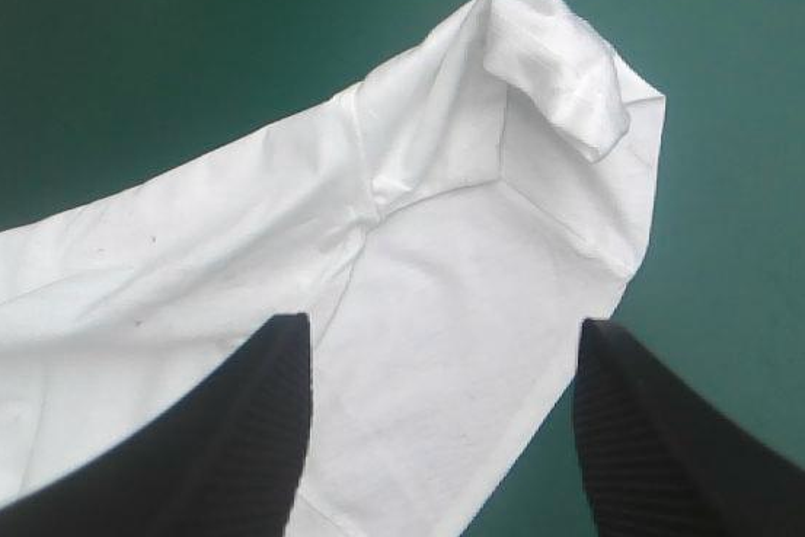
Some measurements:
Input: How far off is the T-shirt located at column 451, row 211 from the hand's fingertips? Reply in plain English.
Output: About 20.9 centimeters.
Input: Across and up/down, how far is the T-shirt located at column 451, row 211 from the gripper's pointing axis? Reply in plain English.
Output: Move 0.6 centimeters right and 5.8 centimeters down.
